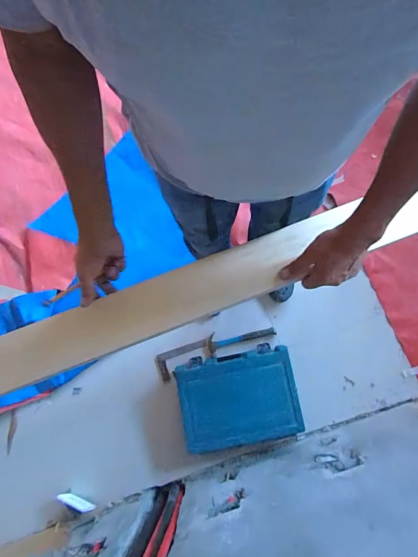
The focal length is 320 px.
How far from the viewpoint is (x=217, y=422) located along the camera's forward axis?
1113 millimetres

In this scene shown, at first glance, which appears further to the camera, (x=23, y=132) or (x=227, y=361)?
(x=23, y=132)

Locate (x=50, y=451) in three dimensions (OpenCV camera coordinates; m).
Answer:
(-0.586, 0.640, 1.228)

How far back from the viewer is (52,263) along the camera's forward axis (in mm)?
1400

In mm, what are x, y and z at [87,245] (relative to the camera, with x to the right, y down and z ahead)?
(-196, -54, 527)

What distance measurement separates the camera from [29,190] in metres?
1.513

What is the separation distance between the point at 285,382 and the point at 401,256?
752 mm

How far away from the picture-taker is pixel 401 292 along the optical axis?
1325 millimetres

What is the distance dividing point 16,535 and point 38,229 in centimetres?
110.2

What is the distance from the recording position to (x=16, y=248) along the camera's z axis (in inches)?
55.39

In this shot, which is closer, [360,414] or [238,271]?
[238,271]

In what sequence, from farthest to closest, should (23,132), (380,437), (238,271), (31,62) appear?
1. (23,132)
2. (380,437)
3. (238,271)
4. (31,62)

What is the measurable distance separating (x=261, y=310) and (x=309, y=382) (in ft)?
1.070

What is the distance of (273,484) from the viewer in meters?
0.943

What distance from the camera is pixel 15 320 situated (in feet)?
4.239

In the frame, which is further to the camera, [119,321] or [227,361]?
[227,361]

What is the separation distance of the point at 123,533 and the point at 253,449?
1.610 feet

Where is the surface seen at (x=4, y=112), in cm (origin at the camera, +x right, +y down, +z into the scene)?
(-96.1, -78.1, 153.4)

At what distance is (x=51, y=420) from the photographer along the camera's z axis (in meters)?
1.258

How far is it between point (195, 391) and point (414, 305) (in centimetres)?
94.1

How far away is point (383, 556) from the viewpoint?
55.1 cm

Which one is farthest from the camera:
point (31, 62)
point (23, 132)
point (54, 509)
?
point (23, 132)

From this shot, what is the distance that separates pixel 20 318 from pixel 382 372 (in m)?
1.407
